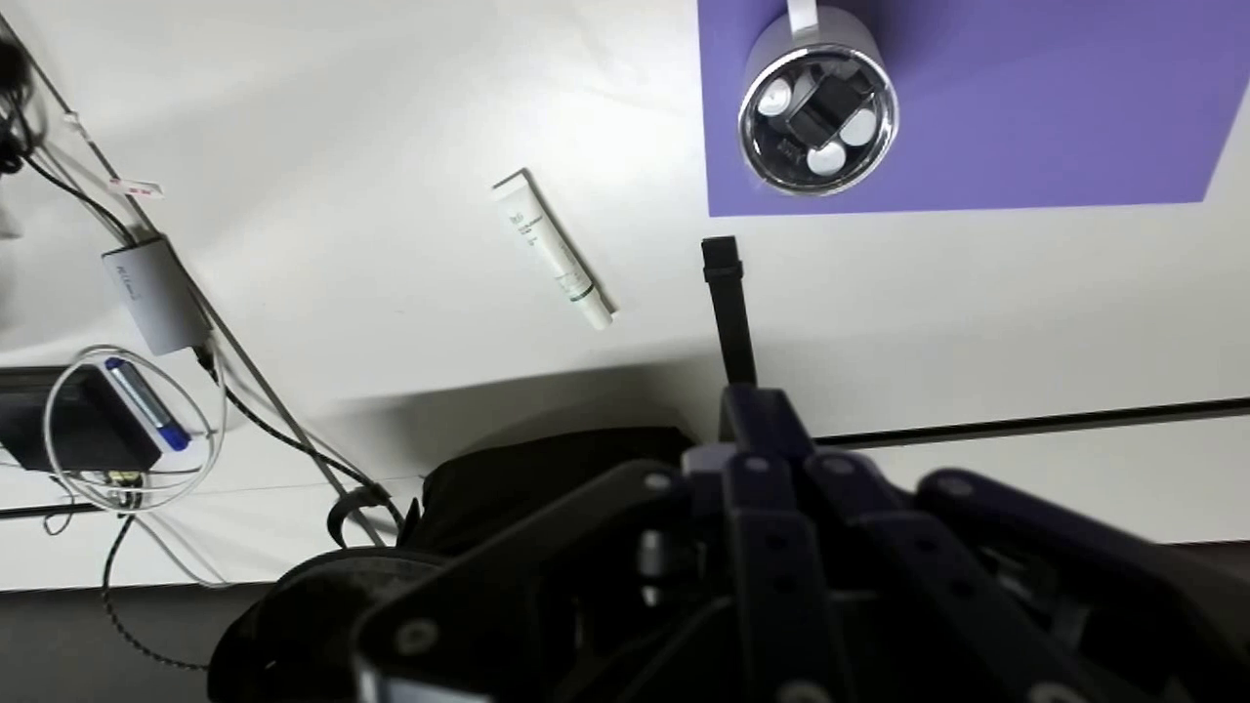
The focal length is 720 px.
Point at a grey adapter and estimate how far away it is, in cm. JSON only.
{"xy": [157, 293], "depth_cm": 65.1}
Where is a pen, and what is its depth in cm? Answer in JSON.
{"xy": [145, 401], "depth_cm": 76.6}
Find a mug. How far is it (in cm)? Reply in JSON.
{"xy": [817, 122], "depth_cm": 39.4}
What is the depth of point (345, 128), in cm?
55.4
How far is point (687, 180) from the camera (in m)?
0.532
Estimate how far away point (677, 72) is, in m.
0.486
